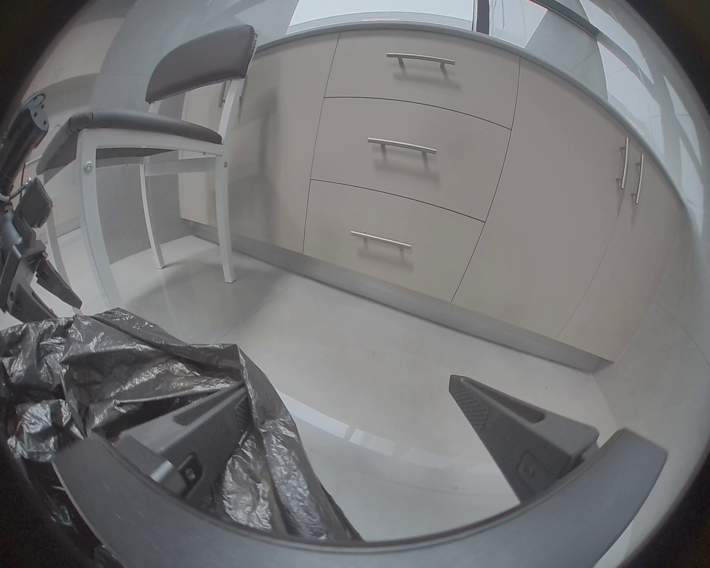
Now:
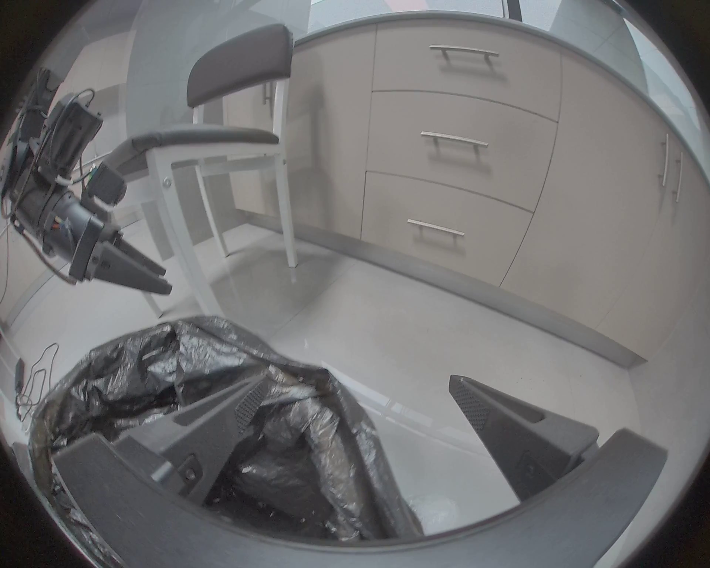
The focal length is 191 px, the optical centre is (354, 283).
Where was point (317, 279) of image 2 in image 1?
[254, 295]
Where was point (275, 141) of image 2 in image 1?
[217, 141]
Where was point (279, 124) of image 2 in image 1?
[225, 124]
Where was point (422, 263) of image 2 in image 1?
[369, 279]
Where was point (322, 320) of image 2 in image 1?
[254, 341]
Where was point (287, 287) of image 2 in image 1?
[220, 303]
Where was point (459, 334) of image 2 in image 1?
[410, 354]
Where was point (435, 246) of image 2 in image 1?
[381, 260]
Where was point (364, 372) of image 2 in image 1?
[298, 403]
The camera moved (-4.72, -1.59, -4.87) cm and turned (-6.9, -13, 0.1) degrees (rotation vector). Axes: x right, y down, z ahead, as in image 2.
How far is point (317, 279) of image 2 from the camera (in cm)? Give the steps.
Match in image 1: (254, 295)
Lens distortion: too large to triangulate
Depth by eye ~ 64.1 cm
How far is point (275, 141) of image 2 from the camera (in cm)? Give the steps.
Match in image 1: (217, 141)
Lens distortion: too large to triangulate
Depth by eye ~ 39.3 cm
